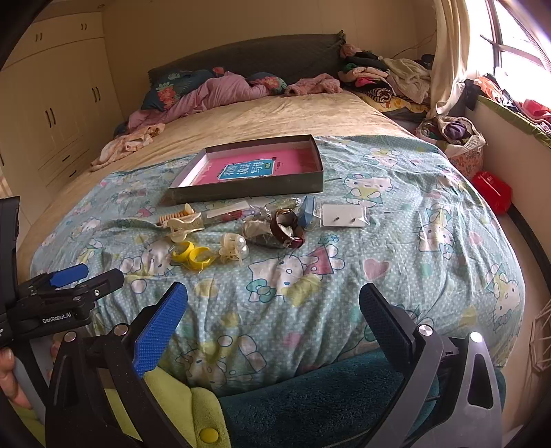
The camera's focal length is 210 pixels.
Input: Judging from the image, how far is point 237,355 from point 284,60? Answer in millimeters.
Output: Approx. 2192 millimeters.
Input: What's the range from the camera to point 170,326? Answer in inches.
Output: Approx. 3.5 inches.
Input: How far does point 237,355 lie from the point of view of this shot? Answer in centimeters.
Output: Approx. 20.4 centimeters.
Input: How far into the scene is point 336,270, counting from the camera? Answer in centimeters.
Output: Approx. 24.0 centimeters.
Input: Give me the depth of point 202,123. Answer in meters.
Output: Approx. 1.010 meters.
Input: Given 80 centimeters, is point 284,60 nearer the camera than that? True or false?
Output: False.
